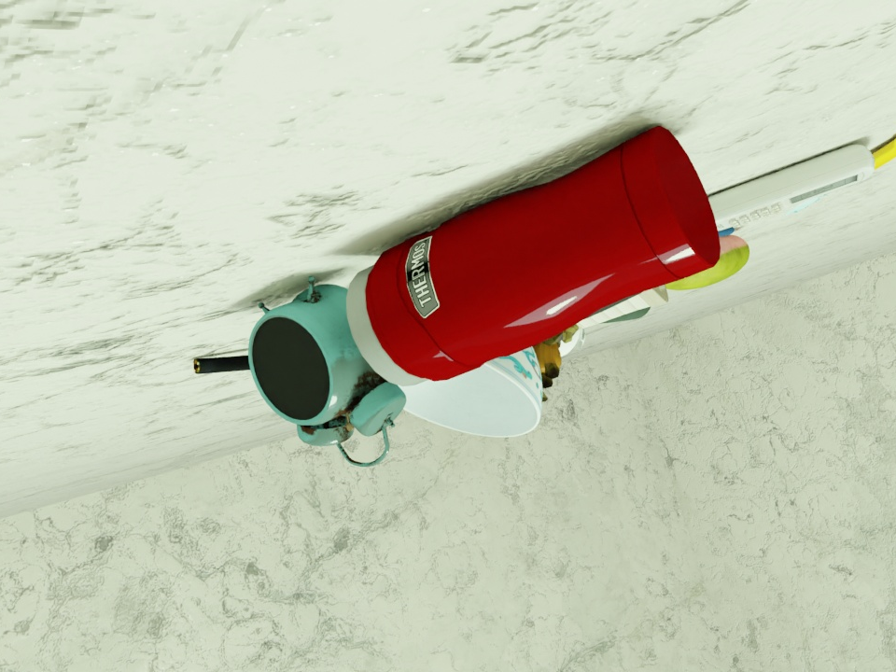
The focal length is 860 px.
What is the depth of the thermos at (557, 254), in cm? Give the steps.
Edges: (356, 344), (703, 188)
Physical size parallel to the image plane ≈ 21.4 cm
Size in the image = sqrt((703 - 356)^2 + (344 - 188)^2) = 380 px
Distance from the camera = focal length * physical size / size in the image = 860 * 21.4 / 380 = 48.4 cm
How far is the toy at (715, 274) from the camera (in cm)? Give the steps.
Edges: (679, 290), (740, 236)
Physical size parallel to the image plane ≈ 8.7 cm
Size in the image = sqrt((740 - 679)^2 + (290 - 236)^2) = 81 px
Distance from the camera = focal length * physical size / size in the image = 860 * 8.7 / 81 = 92.4 cm
